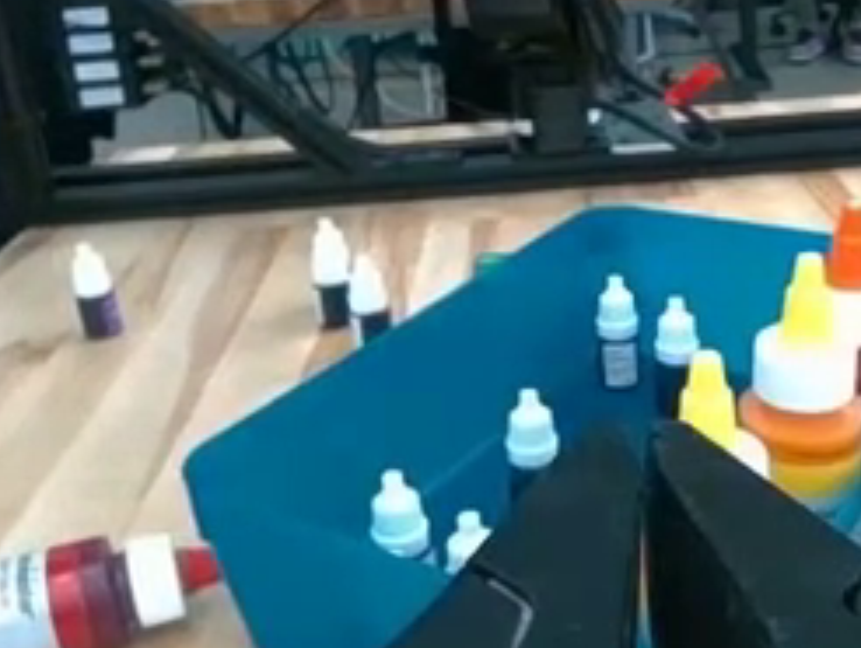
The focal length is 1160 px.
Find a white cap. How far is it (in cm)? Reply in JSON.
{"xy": [152, 569], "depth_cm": 35.3}
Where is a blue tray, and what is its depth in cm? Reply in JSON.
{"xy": [400, 411], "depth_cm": 40.9}
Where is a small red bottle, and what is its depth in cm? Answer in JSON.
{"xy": [50, 607], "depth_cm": 34.0}
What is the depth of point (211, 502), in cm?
31.9
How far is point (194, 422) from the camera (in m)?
0.494
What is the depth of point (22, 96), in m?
0.725
